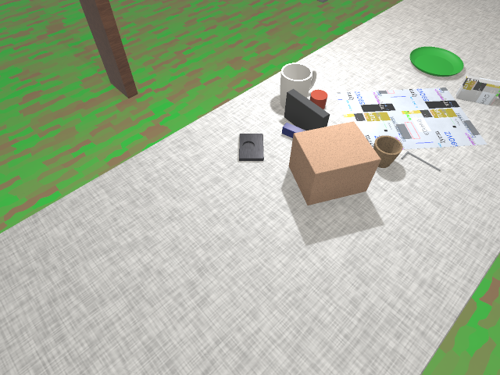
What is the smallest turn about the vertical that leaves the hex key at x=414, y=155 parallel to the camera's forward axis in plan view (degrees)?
46
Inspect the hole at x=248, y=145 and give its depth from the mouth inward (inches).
0.2
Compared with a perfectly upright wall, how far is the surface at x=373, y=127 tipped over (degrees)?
90
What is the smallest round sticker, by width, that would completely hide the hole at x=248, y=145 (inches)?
1.0
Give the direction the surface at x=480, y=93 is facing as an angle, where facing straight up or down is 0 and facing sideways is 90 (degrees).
90
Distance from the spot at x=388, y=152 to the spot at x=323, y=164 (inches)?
8.5
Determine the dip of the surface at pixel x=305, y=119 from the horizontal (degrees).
90
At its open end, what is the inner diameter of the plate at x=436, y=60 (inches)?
5.5
